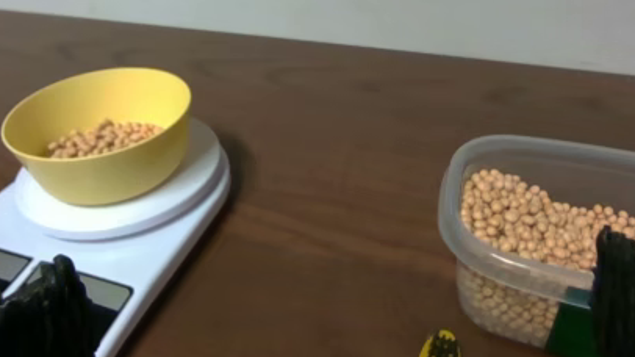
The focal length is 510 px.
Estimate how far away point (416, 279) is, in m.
0.321
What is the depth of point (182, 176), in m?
0.348
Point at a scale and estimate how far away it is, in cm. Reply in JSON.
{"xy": [127, 240], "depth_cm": 31.8}
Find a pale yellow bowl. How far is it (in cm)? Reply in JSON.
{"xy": [122, 94], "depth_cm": 38.6}
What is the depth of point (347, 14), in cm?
62.4
